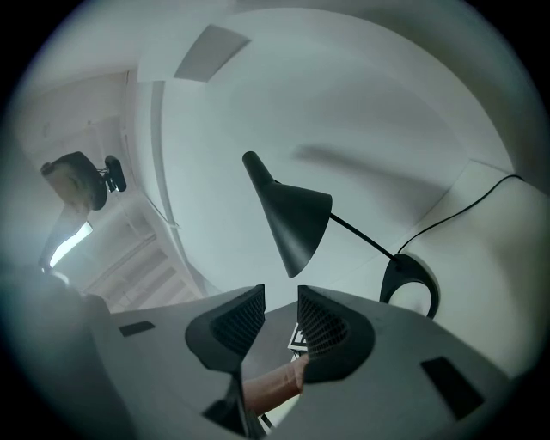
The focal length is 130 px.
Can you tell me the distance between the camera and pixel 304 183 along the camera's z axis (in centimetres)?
36.5

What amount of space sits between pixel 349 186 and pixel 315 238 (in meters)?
0.242

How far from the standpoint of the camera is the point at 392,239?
321 mm

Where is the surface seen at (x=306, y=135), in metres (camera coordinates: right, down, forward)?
(0.069, -0.217, 0.293)

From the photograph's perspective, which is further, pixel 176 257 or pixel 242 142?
pixel 176 257

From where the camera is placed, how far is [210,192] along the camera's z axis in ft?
1.923

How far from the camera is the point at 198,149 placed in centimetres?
48.4

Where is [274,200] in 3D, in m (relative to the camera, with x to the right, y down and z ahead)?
(-0.007, -0.029, 0.188)

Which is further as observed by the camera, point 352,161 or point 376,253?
point 376,253

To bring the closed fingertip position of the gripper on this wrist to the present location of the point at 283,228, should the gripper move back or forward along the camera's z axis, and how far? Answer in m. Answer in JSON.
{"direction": "forward", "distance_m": 0.068}

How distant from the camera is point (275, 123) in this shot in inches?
12.11

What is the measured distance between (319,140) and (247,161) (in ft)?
0.604

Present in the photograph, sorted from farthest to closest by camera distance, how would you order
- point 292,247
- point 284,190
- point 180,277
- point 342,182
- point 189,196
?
point 180,277 → point 189,196 → point 342,182 → point 284,190 → point 292,247

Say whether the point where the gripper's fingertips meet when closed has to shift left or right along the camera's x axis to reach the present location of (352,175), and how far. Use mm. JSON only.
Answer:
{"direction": "right", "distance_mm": 193}

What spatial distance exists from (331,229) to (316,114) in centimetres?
32.5

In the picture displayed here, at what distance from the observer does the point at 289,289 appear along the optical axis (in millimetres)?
706

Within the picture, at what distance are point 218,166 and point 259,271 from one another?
62.2cm

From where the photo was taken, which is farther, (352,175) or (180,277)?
(180,277)

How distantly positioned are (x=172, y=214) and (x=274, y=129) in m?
1.234

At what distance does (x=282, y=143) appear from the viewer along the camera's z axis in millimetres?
331

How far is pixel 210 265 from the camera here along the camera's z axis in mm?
1200

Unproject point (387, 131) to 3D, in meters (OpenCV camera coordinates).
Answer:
(0.239, -0.197, 0.204)

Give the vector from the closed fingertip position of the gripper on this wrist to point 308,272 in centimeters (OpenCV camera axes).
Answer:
(13.5, 18.1, 44.1)

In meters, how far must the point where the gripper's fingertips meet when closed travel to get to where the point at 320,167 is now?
0.312

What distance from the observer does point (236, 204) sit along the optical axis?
1.781 ft

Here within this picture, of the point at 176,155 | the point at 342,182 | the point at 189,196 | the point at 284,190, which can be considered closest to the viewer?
the point at 284,190

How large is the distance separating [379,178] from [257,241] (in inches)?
20.79
